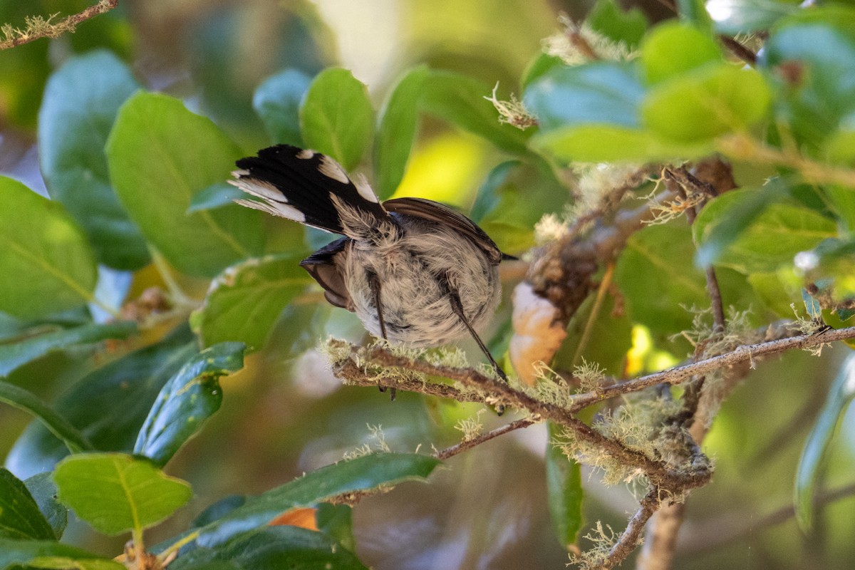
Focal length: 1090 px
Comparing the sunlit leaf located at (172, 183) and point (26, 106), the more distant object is point (26, 106).
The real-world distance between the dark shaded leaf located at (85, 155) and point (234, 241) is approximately 0.054 m.
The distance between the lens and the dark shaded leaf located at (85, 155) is 0.332 m.
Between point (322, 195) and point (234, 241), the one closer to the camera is point (322, 195).
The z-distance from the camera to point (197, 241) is 0.321 m.
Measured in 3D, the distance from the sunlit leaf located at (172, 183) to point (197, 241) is 0.020 m.
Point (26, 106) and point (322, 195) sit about 0.190 m from each other.
